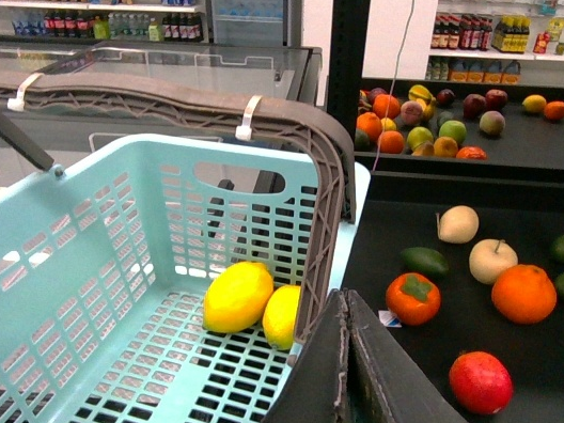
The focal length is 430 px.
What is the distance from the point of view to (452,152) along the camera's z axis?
1.217m

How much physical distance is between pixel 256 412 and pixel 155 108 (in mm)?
299

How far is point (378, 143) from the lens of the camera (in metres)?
1.275

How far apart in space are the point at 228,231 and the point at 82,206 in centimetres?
15.3

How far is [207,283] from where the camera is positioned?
530mm

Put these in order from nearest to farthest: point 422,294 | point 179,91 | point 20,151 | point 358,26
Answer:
point 179,91
point 20,151
point 422,294
point 358,26

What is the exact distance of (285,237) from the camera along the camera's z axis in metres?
0.491

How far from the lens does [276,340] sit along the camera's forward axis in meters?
0.434

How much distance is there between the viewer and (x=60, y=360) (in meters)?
0.404

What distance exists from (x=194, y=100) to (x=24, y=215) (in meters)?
0.223

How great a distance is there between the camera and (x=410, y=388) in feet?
0.223

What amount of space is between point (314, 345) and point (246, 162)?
38.6 cm

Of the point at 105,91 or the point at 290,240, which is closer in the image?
the point at 105,91

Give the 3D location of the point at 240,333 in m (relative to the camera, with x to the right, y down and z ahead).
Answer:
(-0.045, 0.136, 0.476)

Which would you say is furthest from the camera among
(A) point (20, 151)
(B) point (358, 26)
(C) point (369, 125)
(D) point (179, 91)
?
(C) point (369, 125)

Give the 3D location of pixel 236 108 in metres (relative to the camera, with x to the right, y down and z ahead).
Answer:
(-0.023, -0.053, 0.219)

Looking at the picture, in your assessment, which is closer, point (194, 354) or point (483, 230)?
point (194, 354)

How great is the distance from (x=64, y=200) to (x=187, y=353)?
0.643ft

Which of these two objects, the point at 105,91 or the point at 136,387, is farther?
the point at 136,387

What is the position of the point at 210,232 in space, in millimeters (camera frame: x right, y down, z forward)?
(-84, 25, 511)

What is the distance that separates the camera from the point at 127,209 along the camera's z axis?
0.477 meters

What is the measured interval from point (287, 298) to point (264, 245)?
0.074 m

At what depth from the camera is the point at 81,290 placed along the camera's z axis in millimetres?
420
